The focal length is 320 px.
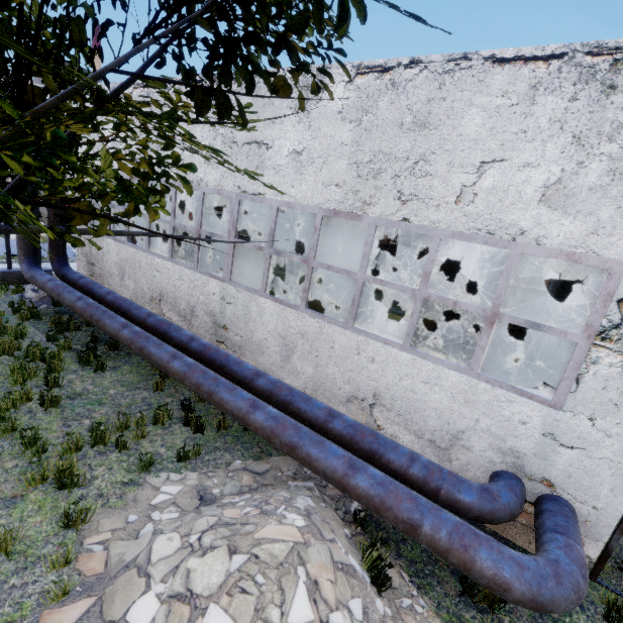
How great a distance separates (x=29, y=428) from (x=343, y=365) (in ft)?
20.1

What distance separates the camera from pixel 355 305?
279 inches

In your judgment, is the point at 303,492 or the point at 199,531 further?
the point at 303,492

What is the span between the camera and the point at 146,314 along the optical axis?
970cm

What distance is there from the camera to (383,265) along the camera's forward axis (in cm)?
1727

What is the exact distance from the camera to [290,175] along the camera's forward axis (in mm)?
7486

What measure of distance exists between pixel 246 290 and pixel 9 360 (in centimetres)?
636

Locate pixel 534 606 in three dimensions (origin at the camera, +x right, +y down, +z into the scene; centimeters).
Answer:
(273, 361, 401)

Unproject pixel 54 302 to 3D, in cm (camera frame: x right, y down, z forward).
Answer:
(-958, -34, 1197)

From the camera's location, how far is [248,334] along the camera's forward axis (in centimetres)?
898

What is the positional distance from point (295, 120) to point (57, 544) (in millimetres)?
8627

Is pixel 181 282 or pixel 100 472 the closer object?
pixel 100 472

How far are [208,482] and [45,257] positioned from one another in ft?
58.1

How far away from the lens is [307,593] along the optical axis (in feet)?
12.2

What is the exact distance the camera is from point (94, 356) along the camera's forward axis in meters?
9.15

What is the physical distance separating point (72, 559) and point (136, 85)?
39.9ft

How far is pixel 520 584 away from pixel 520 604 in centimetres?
26

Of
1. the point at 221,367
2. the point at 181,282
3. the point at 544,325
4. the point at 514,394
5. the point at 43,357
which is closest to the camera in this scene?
the point at 544,325

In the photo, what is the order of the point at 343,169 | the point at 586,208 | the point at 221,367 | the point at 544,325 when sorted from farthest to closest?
the point at 221,367 > the point at 343,169 > the point at 544,325 > the point at 586,208

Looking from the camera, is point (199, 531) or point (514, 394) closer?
point (199, 531)

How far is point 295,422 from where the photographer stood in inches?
239

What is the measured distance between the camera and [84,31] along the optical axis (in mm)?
3214

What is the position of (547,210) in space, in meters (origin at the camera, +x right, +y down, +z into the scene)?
(3.67, -1.57, 5.02)
